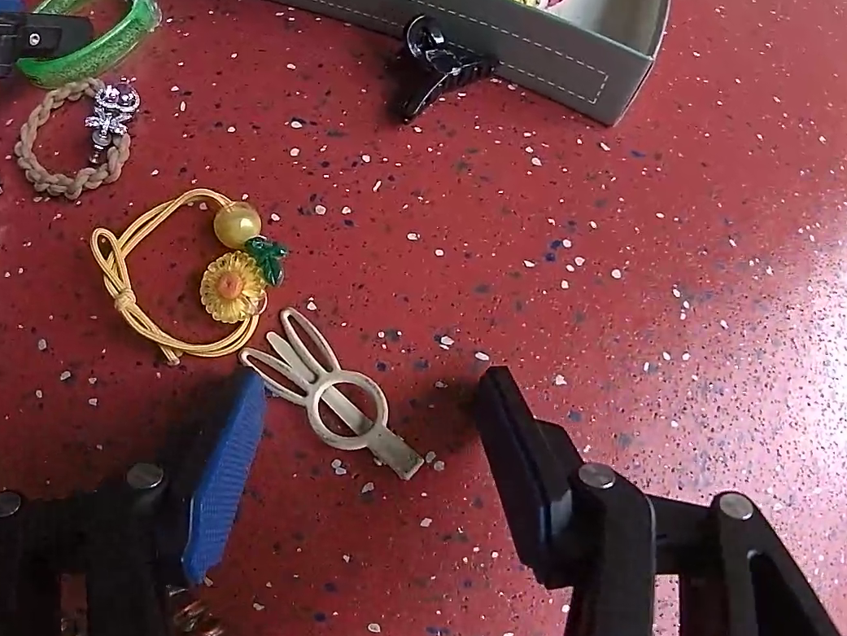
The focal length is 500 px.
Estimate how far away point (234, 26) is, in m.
0.188
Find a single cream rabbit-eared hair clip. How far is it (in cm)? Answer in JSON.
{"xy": [337, 398], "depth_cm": 12.3}
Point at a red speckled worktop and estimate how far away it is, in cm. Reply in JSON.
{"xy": [665, 204], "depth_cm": 15.1}
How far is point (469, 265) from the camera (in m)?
0.141
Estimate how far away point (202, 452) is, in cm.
8.2
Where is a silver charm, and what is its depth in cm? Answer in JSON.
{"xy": [112, 110], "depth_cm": 15.8}
